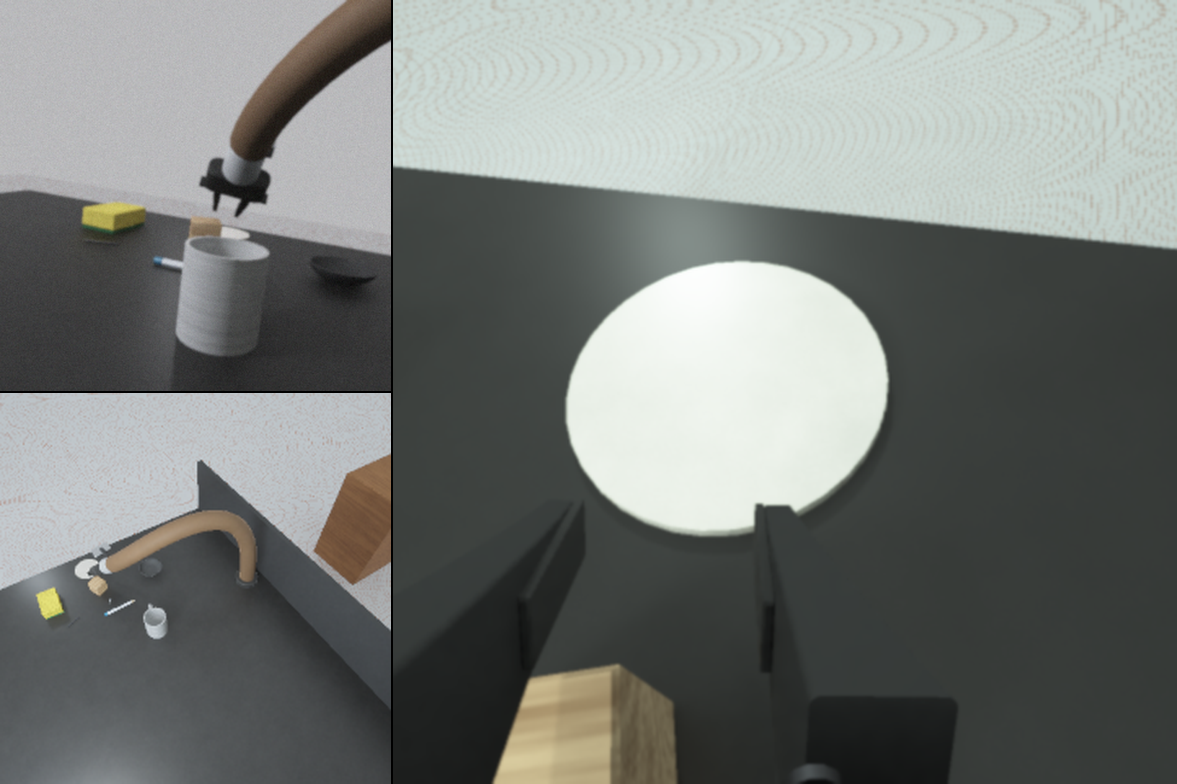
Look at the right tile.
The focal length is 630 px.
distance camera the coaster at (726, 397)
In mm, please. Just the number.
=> 191
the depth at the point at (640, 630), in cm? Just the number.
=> 15.8
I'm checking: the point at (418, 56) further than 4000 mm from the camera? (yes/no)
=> no
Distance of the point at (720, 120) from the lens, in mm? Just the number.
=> 1417
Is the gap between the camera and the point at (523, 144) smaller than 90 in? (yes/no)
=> yes
